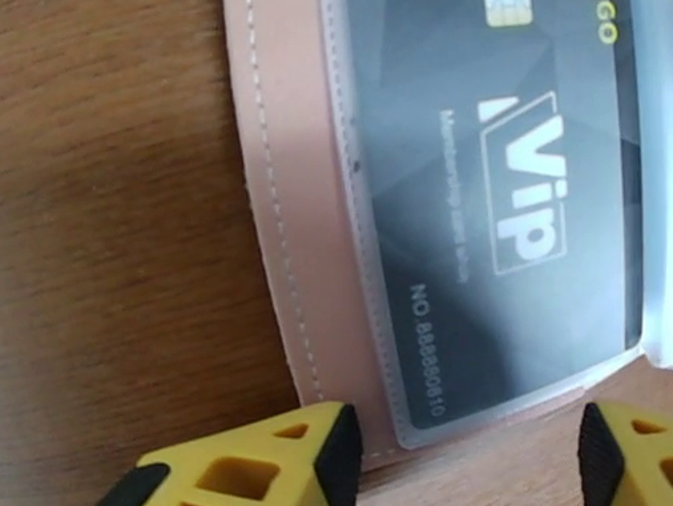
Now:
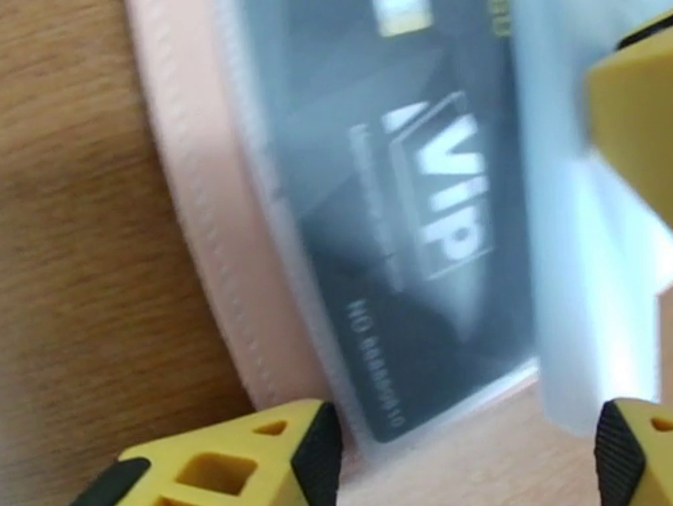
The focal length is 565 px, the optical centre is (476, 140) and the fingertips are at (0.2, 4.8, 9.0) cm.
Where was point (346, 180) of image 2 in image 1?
[430, 162]
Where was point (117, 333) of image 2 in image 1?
[169, 335]
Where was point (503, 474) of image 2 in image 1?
[545, 485]
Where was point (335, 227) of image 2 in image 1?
[411, 208]
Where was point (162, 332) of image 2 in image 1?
[217, 336]
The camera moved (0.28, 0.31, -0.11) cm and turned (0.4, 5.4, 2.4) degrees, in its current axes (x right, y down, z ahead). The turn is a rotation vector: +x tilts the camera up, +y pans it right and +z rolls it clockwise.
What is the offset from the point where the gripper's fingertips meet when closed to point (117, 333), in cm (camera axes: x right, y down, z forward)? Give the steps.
Same point in image 1: (169, 335)
Lens distortion: too large to triangulate
Estimated depth ≈ 7.2 cm
Right of the camera ≈ -5.8 cm
Down from the camera ≈ 3.1 cm
From the fingertips = (right, down, depth) − fingertips = (-5.8, 3.1, 7.2) − (0.2, 4.8, 9.0) = (-6.0, -1.7, -1.8) cm
Between the fingers? no
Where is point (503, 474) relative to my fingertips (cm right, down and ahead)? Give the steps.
Same point in image 1: (545, 485)
Lens distortion: too large to triangulate
Estimated depth ≈ 11.5 cm
Right of the camera ≈ 0.6 cm
Down from the camera ≈ 7.9 cm
From the fingertips = (right, down, depth) − fingertips = (0.6, 7.9, 11.5) − (0.2, 4.8, 9.0) = (0.4, 3.1, 2.5) cm
Between the fingers? no
